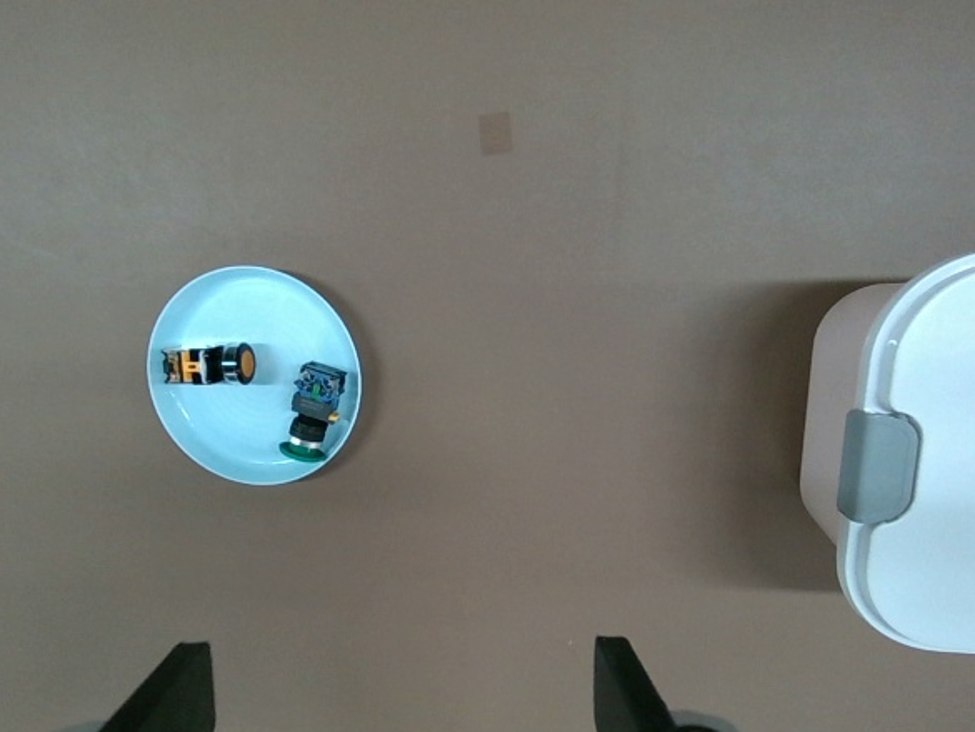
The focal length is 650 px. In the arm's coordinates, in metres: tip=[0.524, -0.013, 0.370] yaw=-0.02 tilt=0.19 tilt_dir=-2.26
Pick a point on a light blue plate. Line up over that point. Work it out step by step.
Light blue plate: at (230, 426)
Where the gripper would land: (491, 374)
Error right in the picture ~ -0.226 m
Error up in the picture ~ -0.045 m
Picture right, in the arm's axes = (cos(yaw), sin(yaw)) = (cos(-0.02), sin(-0.02)) = (1.000, -0.020)
Picture up, in the arm's axes = (-sin(yaw), cos(yaw)) = (0.020, 1.000)
Move = error right * picture right + error up * picture up = -0.226 * (1.000, -0.020) + (-0.045) * (0.020, 1.000) = (-0.227, -0.040) m
Target = tip + move = (0.524, -0.013) + (-0.227, -0.040) = (0.297, -0.053) m
Distance to move = sqrt((-0.227)**2 + (-0.040)**2) = 0.230 m
Lined up before moving (within 0.02 m)? 0.230 >= 0.02, so no
